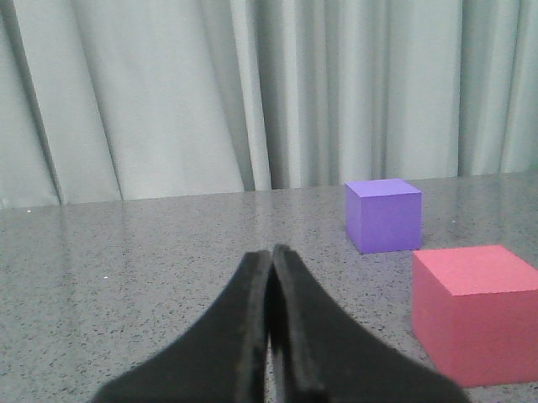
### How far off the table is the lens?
It's 17.6cm up.

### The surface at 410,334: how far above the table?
Its height is 0.0cm.

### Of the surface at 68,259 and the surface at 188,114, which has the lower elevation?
It's the surface at 68,259.

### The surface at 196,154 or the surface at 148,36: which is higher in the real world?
The surface at 148,36 is higher.

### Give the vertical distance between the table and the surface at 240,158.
It's 5.2cm up.

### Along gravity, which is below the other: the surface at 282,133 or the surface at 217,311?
The surface at 282,133 is lower.

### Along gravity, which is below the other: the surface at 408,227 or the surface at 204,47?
It's the surface at 408,227.

